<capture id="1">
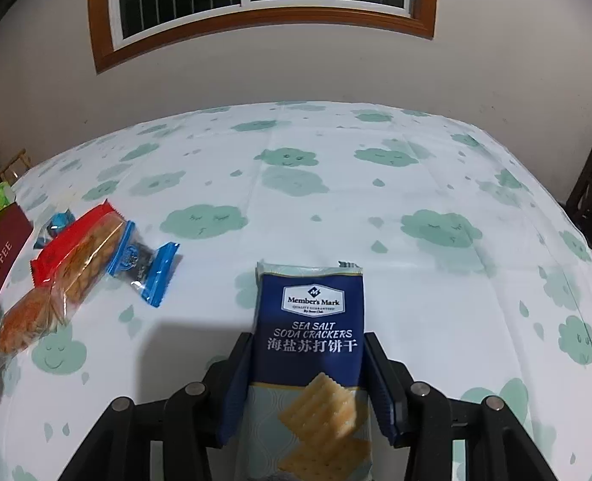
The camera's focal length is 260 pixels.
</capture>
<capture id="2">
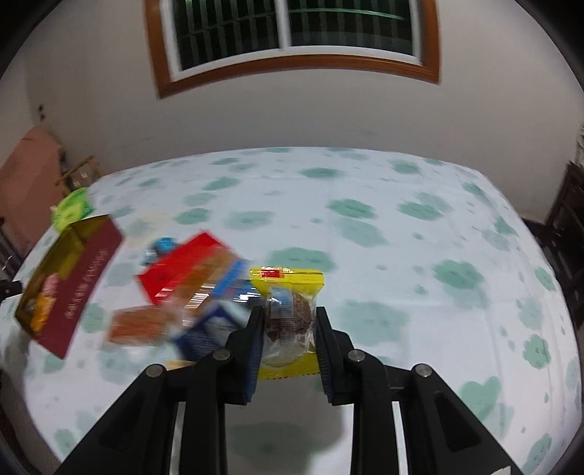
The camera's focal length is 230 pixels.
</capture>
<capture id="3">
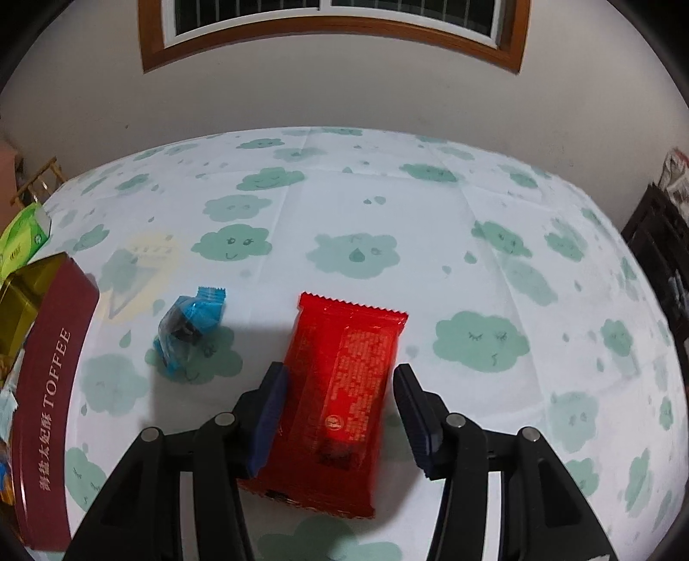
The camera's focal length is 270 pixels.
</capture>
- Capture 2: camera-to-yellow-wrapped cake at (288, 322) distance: 105 millimetres
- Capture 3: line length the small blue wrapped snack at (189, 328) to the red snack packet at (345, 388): 83 millimetres
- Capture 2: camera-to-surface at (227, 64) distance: 811 millimetres
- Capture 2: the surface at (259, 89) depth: 898 millimetres
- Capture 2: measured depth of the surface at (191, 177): 430 millimetres
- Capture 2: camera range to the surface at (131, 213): 361 millimetres
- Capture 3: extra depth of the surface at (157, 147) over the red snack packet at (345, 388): 245 millimetres
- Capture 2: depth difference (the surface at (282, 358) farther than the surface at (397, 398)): 40 millimetres
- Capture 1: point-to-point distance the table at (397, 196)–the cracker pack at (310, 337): 156 millimetres
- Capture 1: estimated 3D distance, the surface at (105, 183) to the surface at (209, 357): 290 millimetres
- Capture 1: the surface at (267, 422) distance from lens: 80 millimetres
